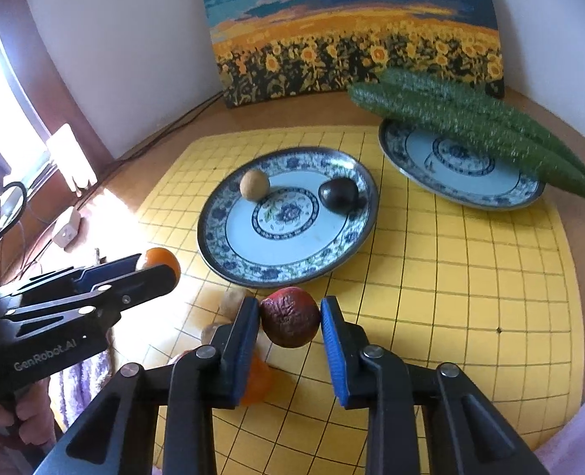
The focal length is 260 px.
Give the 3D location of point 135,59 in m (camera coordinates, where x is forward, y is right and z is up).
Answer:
(0.349, -0.315, 0.357)

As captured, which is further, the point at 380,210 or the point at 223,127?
the point at 223,127

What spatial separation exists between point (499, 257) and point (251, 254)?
0.186 m

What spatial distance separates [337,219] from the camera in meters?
0.190

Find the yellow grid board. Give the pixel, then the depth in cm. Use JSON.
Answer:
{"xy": [457, 291], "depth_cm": 13.6}

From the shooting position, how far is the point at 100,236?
28.6cm

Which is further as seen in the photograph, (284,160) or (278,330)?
(284,160)

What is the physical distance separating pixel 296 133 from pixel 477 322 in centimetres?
26.9

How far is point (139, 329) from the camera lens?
6.98 inches

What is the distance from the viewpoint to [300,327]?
11.0 cm

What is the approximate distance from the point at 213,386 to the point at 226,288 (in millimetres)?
121

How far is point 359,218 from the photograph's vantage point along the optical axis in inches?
7.09

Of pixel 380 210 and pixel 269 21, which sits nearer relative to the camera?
pixel 380 210

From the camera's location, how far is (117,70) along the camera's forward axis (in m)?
0.343

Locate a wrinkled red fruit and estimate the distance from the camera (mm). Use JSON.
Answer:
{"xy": [291, 324], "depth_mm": 110}

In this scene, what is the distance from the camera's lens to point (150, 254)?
15.1cm

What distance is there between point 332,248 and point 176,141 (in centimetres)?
36.5

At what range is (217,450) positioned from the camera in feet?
0.364

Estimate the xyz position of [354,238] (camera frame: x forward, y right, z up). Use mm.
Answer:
(168, 41, -1)
